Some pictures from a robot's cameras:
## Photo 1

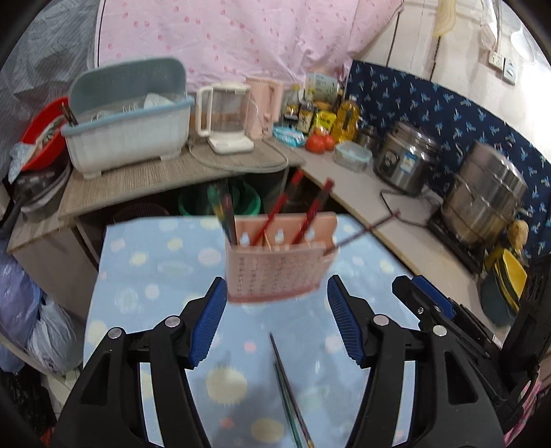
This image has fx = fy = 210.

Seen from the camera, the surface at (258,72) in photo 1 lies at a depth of 778 millimetres.
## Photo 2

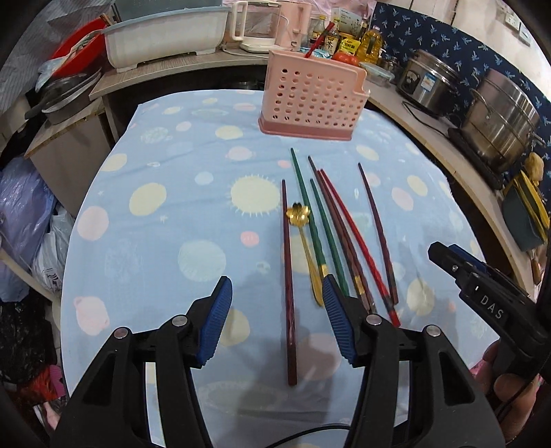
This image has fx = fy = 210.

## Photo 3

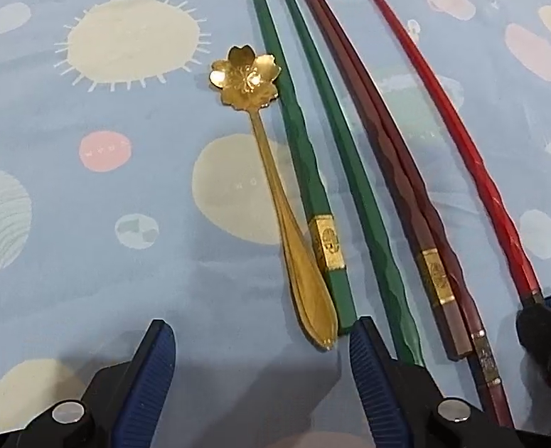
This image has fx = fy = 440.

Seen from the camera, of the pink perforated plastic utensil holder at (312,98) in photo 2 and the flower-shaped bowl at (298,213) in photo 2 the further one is the pink perforated plastic utensil holder.
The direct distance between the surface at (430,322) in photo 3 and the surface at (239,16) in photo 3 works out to 161 millimetres.
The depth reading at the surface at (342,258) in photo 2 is 229 millimetres.
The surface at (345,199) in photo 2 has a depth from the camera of 284 millimetres.
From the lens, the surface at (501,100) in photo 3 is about 204 millimetres away.
